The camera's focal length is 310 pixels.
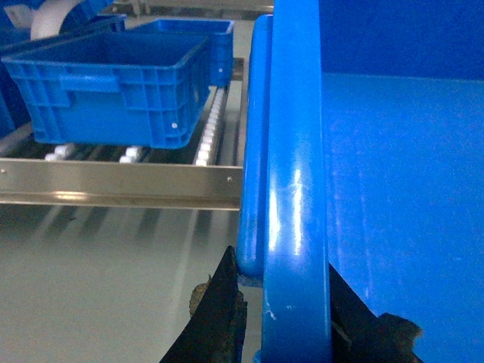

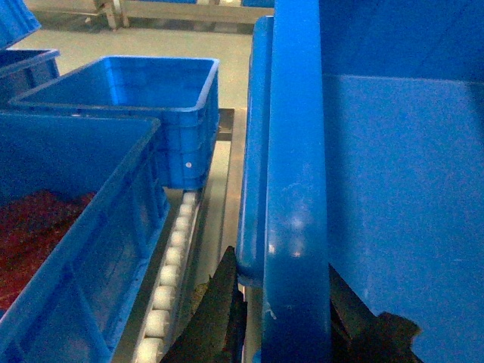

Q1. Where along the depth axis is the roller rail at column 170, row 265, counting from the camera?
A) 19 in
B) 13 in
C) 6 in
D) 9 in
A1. A

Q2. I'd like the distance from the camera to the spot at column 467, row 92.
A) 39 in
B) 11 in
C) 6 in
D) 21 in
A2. B

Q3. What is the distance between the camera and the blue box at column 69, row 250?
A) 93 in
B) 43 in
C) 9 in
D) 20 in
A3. C

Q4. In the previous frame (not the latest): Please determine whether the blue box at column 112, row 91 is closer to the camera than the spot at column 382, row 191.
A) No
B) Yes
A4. A

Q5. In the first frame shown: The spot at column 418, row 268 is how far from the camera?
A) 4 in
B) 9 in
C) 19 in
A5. B

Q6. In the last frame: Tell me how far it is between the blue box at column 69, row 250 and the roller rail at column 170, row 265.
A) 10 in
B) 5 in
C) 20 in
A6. A

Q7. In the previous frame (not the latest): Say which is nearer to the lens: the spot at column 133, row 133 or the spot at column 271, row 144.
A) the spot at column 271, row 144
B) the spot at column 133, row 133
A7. A

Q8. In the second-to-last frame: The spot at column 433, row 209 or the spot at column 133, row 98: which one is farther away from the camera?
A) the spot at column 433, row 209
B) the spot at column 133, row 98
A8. B

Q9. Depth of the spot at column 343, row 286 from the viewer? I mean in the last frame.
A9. 3 in

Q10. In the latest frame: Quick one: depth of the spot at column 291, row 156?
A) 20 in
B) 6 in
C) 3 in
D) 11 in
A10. C

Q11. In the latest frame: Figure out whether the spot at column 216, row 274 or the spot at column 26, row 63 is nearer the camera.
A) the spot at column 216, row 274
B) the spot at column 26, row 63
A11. A

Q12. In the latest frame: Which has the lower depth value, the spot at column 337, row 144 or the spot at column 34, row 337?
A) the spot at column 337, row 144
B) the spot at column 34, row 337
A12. B

